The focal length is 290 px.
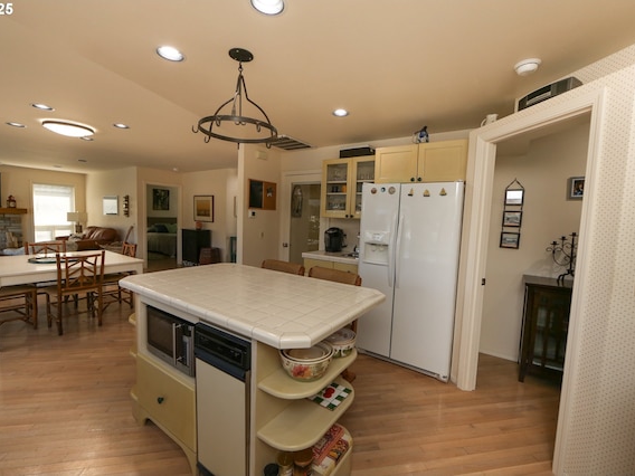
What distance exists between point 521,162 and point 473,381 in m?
2.06

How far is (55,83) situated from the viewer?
95.6 inches

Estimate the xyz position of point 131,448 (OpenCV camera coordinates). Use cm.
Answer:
(-110, 125, 170)

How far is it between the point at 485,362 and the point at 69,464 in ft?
10.8

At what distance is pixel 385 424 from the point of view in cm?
195

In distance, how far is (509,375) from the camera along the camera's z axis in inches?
102

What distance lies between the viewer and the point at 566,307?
2.35 meters

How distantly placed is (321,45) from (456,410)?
2.67 meters

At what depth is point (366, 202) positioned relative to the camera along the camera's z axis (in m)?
2.87

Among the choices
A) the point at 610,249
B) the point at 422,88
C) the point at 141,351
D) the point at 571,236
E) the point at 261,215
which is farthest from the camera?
the point at 261,215

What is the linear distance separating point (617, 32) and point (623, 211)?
35.9 inches

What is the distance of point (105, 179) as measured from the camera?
7.48 metres

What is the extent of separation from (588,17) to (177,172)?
7772 millimetres

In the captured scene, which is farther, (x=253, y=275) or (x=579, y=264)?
(x=253, y=275)

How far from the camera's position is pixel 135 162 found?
612 centimetres

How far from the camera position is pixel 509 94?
216 centimetres

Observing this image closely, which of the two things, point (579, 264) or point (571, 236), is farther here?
point (571, 236)

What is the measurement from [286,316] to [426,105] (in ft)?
7.09

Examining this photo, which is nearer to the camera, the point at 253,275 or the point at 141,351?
the point at 141,351

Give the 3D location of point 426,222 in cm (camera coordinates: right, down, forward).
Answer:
(96, -14, 252)

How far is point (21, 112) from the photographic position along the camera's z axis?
3.11 metres

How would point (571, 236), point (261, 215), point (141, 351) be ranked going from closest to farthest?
point (141, 351), point (571, 236), point (261, 215)

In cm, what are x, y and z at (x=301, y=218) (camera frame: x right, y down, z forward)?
(-25, -31, 447)
